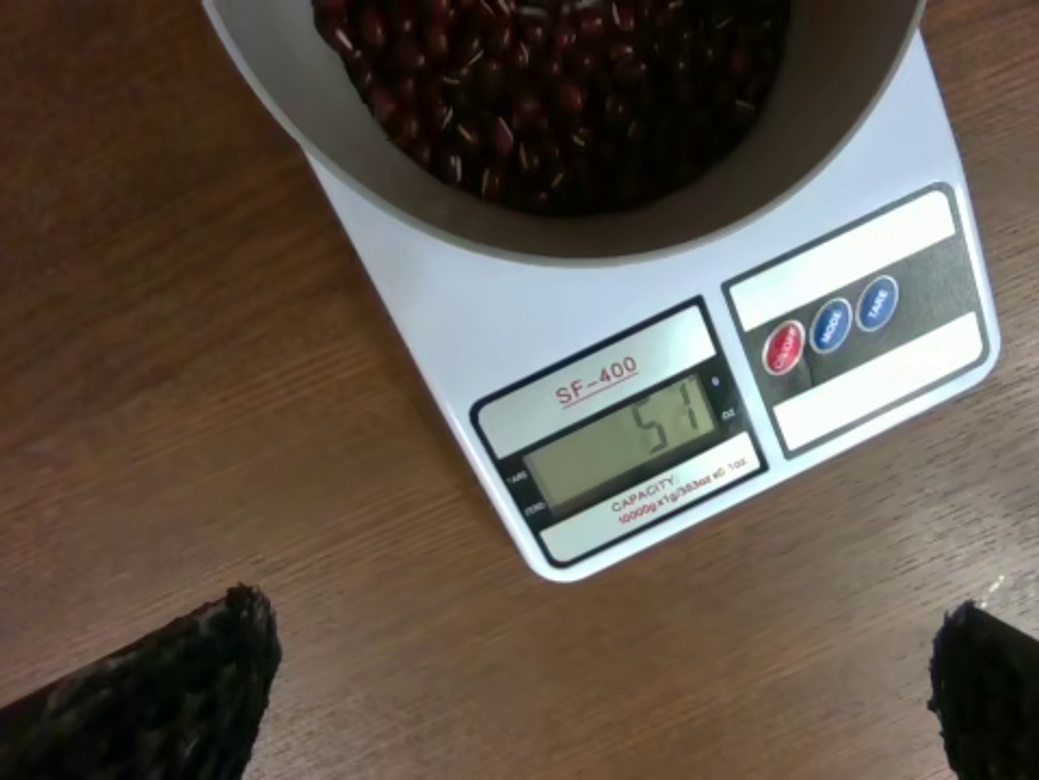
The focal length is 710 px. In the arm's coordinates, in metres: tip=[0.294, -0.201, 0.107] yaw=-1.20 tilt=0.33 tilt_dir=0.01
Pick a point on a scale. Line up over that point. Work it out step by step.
Scale: at (648, 386)
Going straight down, the gripper lands at: (571, 463)
Gap right in the picture ≈ 0.020 m
Gap up in the picture ≈ 0.021 m
Picture right, in the arm's axes = (cos(yaw), sin(yaw)) = (cos(-1.20), sin(-1.20)) = (0.362, -0.932)
Picture up, in the arm's axes = (-sin(yaw), cos(yaw)) = (0.932, 0.362)
Move = gap right × picture right + gap up × picture up = 0.020 × (0.362, -0.932) + 0.021 × (0.932, 0.362) = (0.027, -0.011) m
Target = tip + move = (0.294, -0.201) + (0.027, -0.011) = (0.321, -0.212) m
Distance to move = √(0.027² + (-0.011)²) = 0.029 m
Lined up already (within 0.02 m)? 0.029 ≥ 0.02, so no
